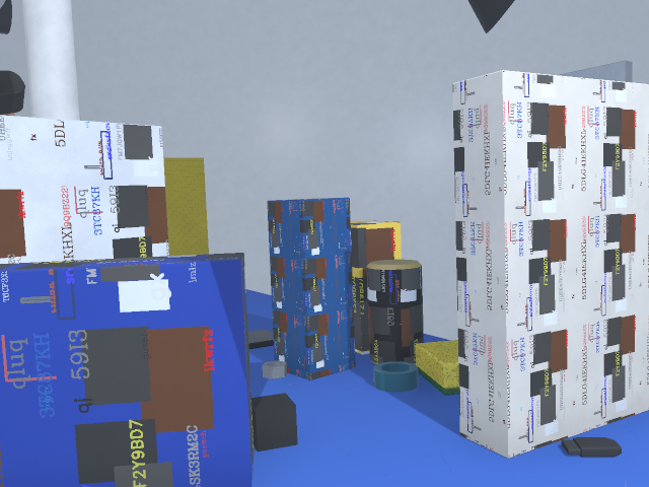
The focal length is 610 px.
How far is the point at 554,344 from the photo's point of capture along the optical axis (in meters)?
0.477

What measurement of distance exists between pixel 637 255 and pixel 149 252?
478 mm

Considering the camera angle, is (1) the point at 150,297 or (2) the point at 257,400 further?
(2) the point at 257,400

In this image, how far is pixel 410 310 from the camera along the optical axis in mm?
701

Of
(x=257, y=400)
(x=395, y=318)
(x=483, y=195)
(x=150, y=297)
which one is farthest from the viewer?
(x=395, y=318)

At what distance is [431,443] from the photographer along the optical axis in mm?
492

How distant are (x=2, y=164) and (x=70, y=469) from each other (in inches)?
11.02

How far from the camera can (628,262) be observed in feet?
1.697

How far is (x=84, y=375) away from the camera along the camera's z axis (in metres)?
0.415

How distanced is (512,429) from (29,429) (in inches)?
13.62

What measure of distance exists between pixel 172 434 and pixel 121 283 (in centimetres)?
11.1

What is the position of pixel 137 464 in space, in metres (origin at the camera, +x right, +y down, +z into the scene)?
(-0.130, 0.153, 0.422)

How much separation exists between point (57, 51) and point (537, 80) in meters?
0.516

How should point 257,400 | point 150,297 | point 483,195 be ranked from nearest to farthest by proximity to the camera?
point 150,297 → point 483,195 → point 257,400

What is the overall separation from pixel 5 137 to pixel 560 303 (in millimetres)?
496

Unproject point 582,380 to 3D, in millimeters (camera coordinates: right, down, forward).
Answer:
(213, 113, 496)

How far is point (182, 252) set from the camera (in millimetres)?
1543

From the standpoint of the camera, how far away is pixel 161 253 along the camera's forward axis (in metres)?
0.664

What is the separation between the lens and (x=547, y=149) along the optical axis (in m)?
0.462

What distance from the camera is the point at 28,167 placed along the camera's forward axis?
1.835 ft

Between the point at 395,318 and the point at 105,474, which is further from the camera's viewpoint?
the point at 395,318

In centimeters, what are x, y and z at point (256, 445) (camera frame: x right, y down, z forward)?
(-5.6, 16.5, 49.6)
